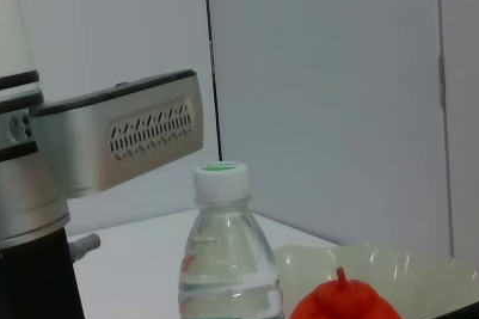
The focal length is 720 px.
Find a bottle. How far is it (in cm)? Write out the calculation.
Position in the image: (223, 287)
Edges: (180, 266), (277, 266)
Span in pixels = 277 − 180 = 97 px
Actual span ≈ 5.5 cm
Distance from the camera = focal length × actual span ÷ span in pixels = 720 × 5.5 ÷ 97 = 40.8 cm
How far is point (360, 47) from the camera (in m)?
0.74
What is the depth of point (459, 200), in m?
0.66
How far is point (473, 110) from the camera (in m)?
0.63
